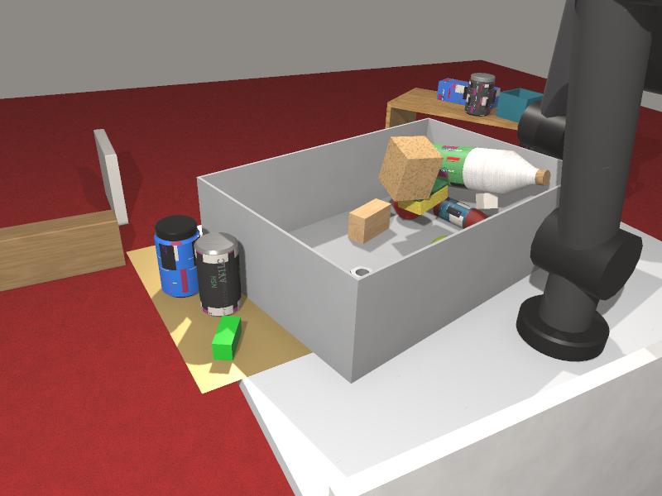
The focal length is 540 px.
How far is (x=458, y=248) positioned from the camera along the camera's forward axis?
2.576ft

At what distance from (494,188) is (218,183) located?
1.744 ft

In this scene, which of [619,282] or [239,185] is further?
[239,185]

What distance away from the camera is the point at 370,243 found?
1076 millimetres

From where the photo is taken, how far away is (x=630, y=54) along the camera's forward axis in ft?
1.82

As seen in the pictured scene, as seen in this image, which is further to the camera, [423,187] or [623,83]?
[423,187]

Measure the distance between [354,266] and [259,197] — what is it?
0.22m

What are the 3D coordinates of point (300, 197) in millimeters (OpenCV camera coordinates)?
(-61, -102, 1087)

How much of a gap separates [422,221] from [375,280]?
514 millimetres

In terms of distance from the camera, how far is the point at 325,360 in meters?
0.78

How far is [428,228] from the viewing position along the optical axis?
113.9cm

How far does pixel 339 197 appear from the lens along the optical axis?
116.4 cm

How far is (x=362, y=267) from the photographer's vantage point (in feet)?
3.15

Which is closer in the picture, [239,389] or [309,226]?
[309,226]

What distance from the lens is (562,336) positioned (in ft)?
2.60

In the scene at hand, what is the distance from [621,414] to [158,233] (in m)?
0.69

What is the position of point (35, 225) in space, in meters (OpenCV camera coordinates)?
(-1.196, -0.092, 2.186)
